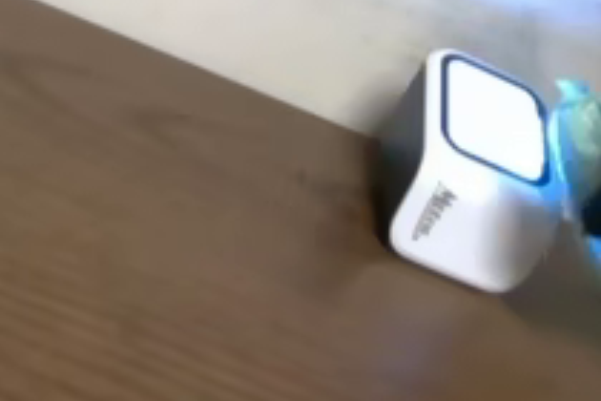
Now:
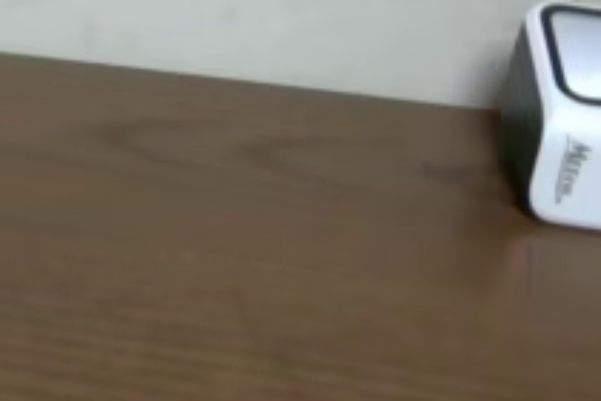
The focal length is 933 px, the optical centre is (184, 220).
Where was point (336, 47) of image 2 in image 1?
[244, 37]
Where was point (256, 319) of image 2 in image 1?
[113, 281]
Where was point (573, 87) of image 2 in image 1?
[454, 136]
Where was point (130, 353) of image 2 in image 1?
out of view
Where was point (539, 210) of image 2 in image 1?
[395, 242]
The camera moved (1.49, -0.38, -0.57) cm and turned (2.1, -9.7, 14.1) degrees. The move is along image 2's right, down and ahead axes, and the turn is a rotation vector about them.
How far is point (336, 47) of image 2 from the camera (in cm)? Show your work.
Match in image 1: (244, 37)
Lens distortion: small
Corrected for the turn = (244, 37) rotated by (-2.1, 9.7, -14.1) degrees = (360, 40)
Shift in x = 360 − 336 = 24 px
Pixels from centre = 360 − 184 = 176 px
Depth = (focal length × move right − pixels from centre × move ahead) ÷ shift = (933 × 1.49 − 176 × (-0.57)) ÷ 24 = (1390.17 − (-100.32)) ÷ 24 = 1490.49 ÷ 24 = 62.1 cm
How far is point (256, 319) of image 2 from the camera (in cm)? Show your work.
Match in image 1: (113, 281)
Lens distortion: small
Corrected for the turn = (113, 281) rotated by (-2.1, 9.7, -14.1) degrees = (291, 312)
Shift in x = 291 − 256 = 35 px
Pixels from centre = 291 − 184 = 107 px
Depth = (focal length × move right − pixels from centre × move ahead) ÷ shift = (933 × 1.49 − 107 × (-0.57)) ÷ 35 = (1390.17 − (-60.99)) ÷ 35 = 1451.16 ÷ 35 = 41.5 cm
